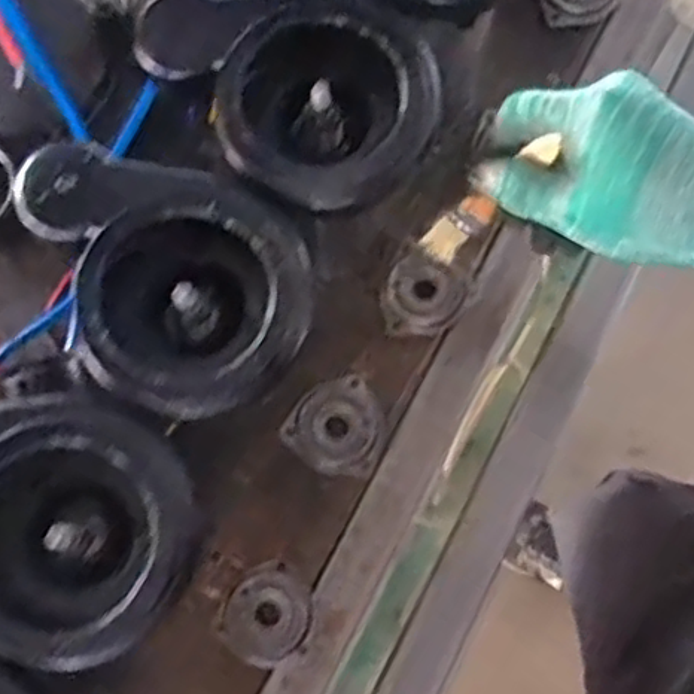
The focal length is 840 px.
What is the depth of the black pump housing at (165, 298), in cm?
43.6
